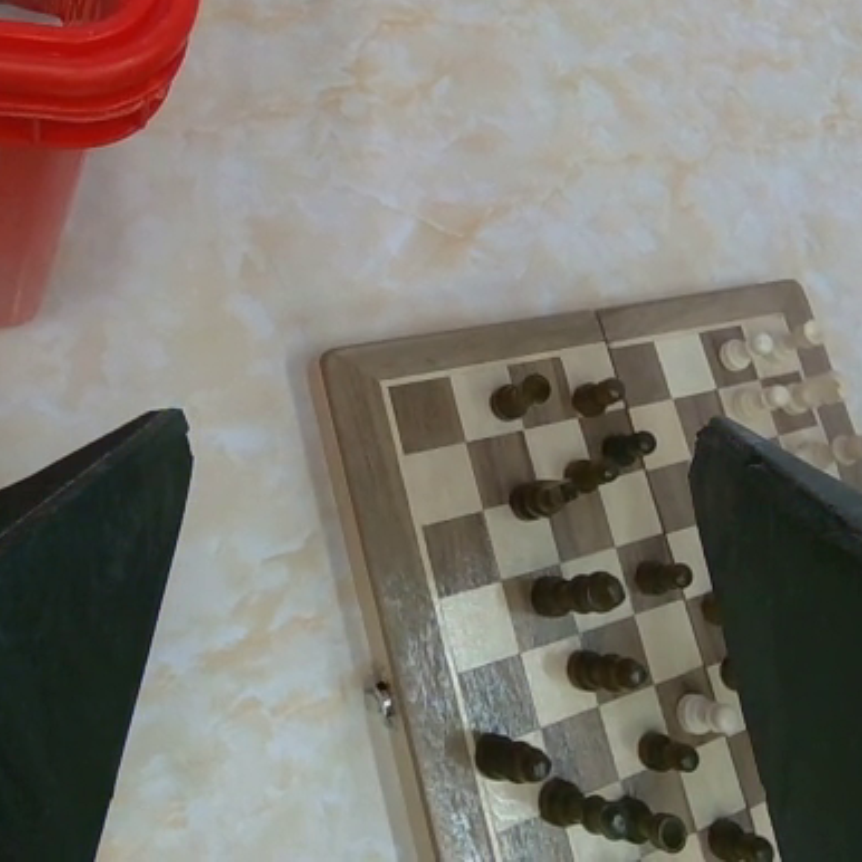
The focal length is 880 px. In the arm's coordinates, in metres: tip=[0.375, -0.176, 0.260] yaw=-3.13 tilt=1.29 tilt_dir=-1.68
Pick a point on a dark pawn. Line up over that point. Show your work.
Dark pawn: at (503, 760)
Going straight down, the gripper lands at: (219, 586)
Offset right in the picture ≈ 0.110 m
Offset up in the picture ≈ -0.064 m
Picture right, in the arm's axes = (cos(yaw), sin(yaw)) = (cos(-3.13), sin(-3.13)) = (-1.000, -0.012)
Picture up, in the arm's axes = (-sin(yaw), cos(yaw)) = (0.012, -1.000)
Move = offset right · picture right + offset up · picture up = 0.110 · (-1.000, -0.012) + (-0.064) · (0.012, -1.000) = (-0.111, 0.063) m
New position = tip + move = (0.375, -0.176) + (-0.111, 0.063) = (0.264, -0.113) m
Distance to move = √((-0.111)² + 0.063²) = 0.128 m
Lined up to begin with (within 0.02 m)? 0.128 ≥ 0.02, so no
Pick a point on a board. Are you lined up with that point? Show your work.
Board: at (425, 461)
Going straight down, the gripper lands at: (219, 586)
Offset right in the picture ≈ 0.080 m
Offset up in the picture ≈ 0.054 m
Picture right, in the arm's axes = (cos(yaw), sin(yaw)) = (cos(-3.13), sin(-3.13)) = (-1.000, -0.012)
Picture up, in the arm's axes = (-sin(yaw), cos(yaw)) = (0.012, -1.000)
Move = offset right · picture right + offset up · picture up = 0.080 · (-1.000, -0.012) + 0.054 · (0.012, -1.000) = (-0.079, -0.055) m
New position = tip + move = (0.375, -0.176) + (-0.079, -0.055) = (0.296, -0.231) m
Distance to move = √((-0.079)² + (-0.055)²) = 0.096 m
Lined up (within 0.02 m)? 0.096 ≥ 0.02, so no
